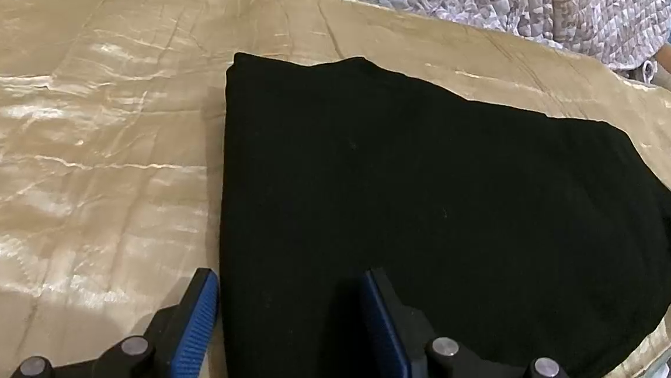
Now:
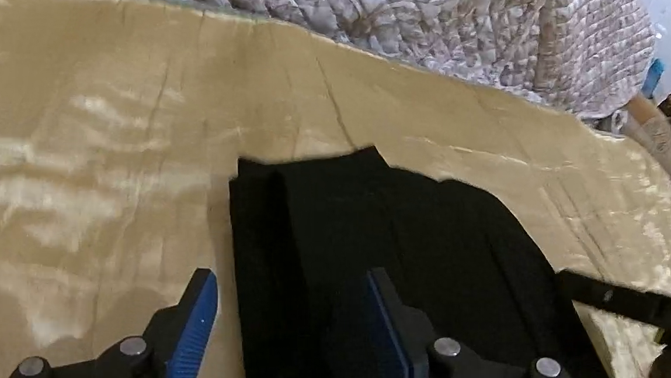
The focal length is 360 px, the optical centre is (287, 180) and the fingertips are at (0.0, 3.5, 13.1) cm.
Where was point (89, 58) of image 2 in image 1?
[107, 20]
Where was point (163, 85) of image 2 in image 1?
[173, 34]
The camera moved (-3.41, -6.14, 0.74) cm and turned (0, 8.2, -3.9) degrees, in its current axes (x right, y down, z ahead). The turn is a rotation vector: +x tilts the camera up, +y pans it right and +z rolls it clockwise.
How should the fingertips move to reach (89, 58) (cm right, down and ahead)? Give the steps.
Match in image 1: (107, 20)
Lens distortion: too large to triangulate
Estimated depth ≈ 23.9 cm
Right of the camera ≈ -15.5 cm
Down from the camera ≈ -9.5 cm
From the fingertips = (right, down, depth) − fingertips = (-15.5, -9.5, 23.9) − (0.0, 3.5, 13.1) = (-15.5, -13.0, 10.8) cm
Between the fingers? no
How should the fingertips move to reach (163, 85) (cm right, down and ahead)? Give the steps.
Match in image 1: (173, 34)
Lens distortion: too large to triangulate
Estimated depth ≈ 26.1 cm
Right of the camera ≈ -9.7 cm
Down from the camera ≈ -7.4 cm
From the fingertips = (right, down, depth) − fingertips = (-9.7, -7.4, 26.1) − (0.0, 3.5, 13.1) = (-9.7, -10.9, 13.0) cm
Between the fingers? no
